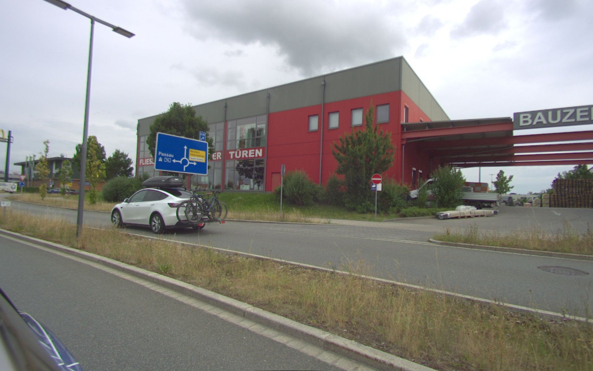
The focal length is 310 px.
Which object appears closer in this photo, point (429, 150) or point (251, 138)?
point (429, 150)

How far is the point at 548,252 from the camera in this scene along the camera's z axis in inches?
285

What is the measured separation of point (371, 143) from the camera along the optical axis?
64.0 ft

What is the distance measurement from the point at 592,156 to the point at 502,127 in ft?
54.9

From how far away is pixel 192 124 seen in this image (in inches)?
1206

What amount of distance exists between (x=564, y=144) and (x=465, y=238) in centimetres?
2523

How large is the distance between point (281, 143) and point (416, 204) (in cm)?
1480

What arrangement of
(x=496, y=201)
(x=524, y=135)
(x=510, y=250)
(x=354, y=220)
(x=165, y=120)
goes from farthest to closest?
(x=165, y=120), (x=524, y=135), (x=496, y=201), (x=354, y=220), (x=510, y=250)

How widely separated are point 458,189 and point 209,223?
1691 centimetres

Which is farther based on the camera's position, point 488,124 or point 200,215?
point 488,124

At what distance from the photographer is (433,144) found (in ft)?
89.9

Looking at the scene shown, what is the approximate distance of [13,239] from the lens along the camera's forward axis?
29.7 ft

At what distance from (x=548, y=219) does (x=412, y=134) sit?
10.0 m

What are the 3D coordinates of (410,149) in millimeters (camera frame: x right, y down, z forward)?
(10048, -2856, 26228)

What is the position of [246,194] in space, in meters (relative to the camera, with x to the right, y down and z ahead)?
(-4.62, 1.03, 31.50)

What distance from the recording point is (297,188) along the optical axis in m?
22.0

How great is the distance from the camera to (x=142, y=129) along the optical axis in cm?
4757

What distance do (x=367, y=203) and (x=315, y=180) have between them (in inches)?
362

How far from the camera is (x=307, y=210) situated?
2185 centimetres

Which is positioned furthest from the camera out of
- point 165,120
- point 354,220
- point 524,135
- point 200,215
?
point 165,120

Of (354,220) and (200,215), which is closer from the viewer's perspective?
(200,215)

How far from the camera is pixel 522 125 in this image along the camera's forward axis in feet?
64.4

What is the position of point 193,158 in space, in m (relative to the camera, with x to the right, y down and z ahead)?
(-6.70, -1.70, 20.95)
